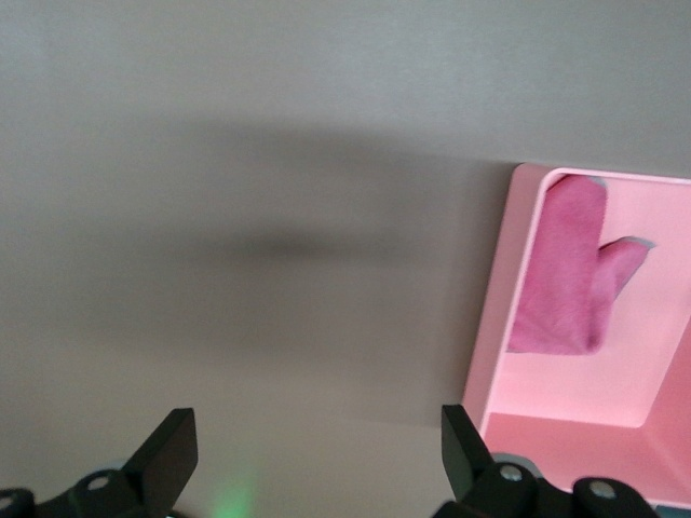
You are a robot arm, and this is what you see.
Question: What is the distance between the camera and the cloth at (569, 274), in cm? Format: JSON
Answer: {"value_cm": 40.5}

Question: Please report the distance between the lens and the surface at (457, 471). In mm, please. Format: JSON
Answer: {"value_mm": 128}

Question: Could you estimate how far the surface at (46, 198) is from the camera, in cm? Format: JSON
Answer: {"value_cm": 45.6}

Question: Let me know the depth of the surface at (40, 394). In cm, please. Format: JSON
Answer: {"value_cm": 55.5}

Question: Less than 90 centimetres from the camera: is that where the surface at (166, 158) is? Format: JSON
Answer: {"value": true}

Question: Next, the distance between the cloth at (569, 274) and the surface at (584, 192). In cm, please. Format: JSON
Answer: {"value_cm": 7.9}

